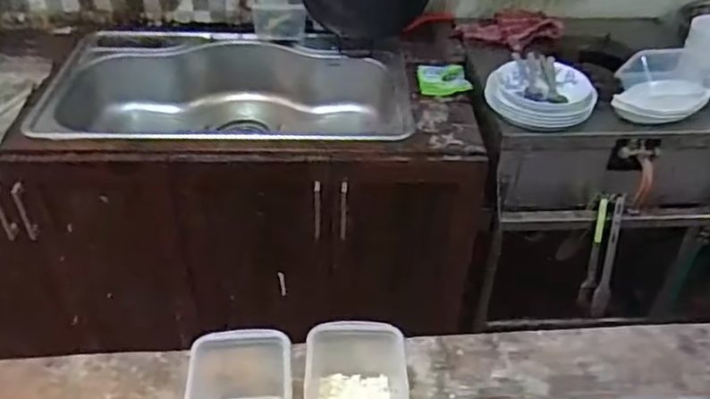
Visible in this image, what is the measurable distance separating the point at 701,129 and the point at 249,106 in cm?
108.2

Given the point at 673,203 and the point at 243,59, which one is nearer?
the point at 673,203

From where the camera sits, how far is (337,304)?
1.47m

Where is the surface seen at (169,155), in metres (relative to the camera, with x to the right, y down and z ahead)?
(-0.388, -0.093, 1.333)

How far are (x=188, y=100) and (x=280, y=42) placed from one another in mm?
300

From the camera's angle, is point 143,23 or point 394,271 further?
point 143,23

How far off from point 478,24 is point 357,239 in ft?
2.16

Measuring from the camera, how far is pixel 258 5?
1660 millimetres

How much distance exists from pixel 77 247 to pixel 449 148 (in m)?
0.87

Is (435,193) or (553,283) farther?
(553,283)

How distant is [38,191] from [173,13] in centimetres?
61.2

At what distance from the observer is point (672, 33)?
67.59 inches

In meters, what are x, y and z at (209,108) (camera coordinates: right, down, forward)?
(-0.391, -0.244, 1.712)

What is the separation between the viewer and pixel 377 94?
1662 mm

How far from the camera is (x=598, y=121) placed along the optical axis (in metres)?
1.33

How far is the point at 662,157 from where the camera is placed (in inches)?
51.57

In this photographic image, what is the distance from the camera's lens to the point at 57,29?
5.619 ft

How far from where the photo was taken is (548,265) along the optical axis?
5.226 feet

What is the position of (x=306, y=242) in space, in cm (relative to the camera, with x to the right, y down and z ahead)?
(-10.8, 9.6, 141.1)

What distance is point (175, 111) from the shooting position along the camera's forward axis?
1.73m

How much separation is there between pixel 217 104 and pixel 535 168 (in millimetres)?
848
